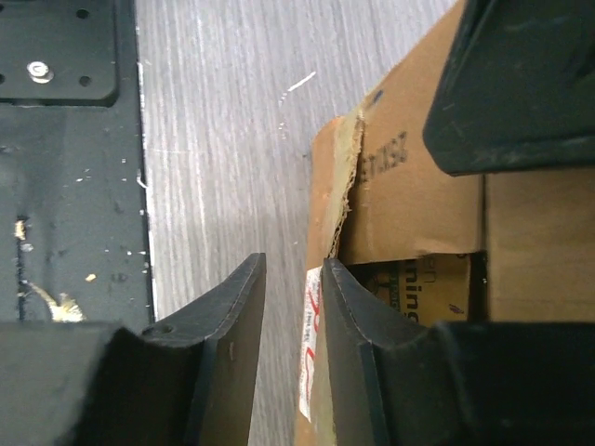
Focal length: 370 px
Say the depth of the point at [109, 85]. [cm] 20.4
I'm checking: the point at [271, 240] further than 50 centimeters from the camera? nope
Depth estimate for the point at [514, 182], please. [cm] 8.0
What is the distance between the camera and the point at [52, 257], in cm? 18.5
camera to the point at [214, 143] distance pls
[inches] 8.6
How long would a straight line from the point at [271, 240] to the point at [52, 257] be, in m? 0.115
